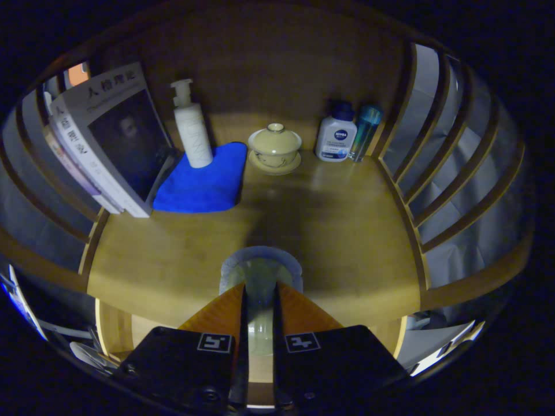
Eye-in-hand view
Query: Camera-to-point x=141, y=166 range?
[A] 10.9cm
[B] 5.4cm
[C] 22.0cm
[D] 2.7cm
Result: [C] 22.0cm
Query: Which is the closer of the two, point x=326, y=293 or point x=356, y=165?
[A] point x=356, y=165
[B] point x=326, y=293
Result: [B] point x=326, y=293
Query: Which of point x=166, y=109 or point x=172, y=90 is the shorter distance from the camera?
[A] point x=166, y=109
[B] point x=172, y=90
Result: [B] point x=172, y=90
Query: What's the depth to point x=162, y=257?
[A] 10.3cm
[B] 21.2cm
Result: [B] 21.2cm
Query: What's the depth of point x=141, y=196 in this frame?
[A] 11.0cm
[B] 46.0cm
[C] 22.5cm
[D] 94.3cm
Result: [C] 22.5cm
Query: Estimate the true distance between point x=141, y=196 and point x=166, y=109.
[A] 38.1cm
[B] 82.2cm
[C] 17.7cm
Result: [C] 17.7cm
Query: How far is it from point x=172, y=90 over to point x=141, y=166?
[A] 15.2cm
[B] 7.7cm
Result: [A] 15.2cm
